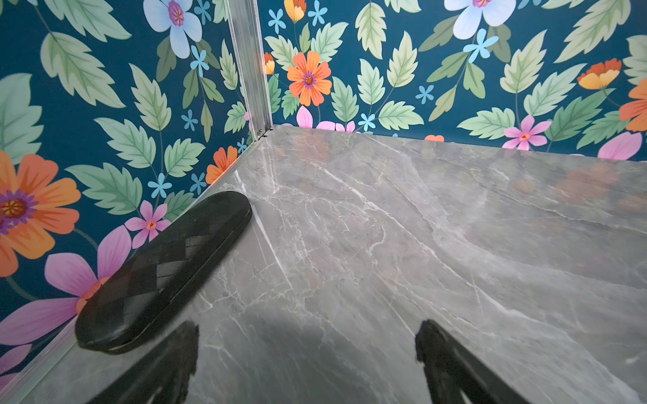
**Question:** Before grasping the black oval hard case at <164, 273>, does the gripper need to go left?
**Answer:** yes

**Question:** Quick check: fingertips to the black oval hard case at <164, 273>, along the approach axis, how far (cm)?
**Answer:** 7 cm

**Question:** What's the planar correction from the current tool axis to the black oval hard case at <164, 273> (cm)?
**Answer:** 12 cm left and 4 cm down

